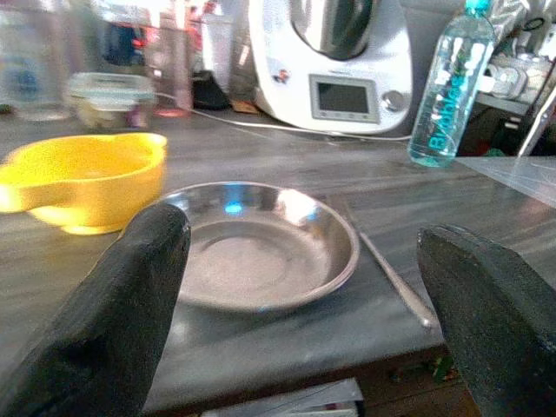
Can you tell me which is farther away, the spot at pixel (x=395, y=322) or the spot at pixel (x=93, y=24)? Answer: The spot at pixel (x=93, y=24).
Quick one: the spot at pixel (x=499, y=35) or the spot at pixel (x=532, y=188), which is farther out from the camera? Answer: The spot at pixel (x=499, y=35).
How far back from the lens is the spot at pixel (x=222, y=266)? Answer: About 25.6 centimetres.
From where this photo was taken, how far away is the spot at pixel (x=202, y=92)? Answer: About 65.4 centimetres.
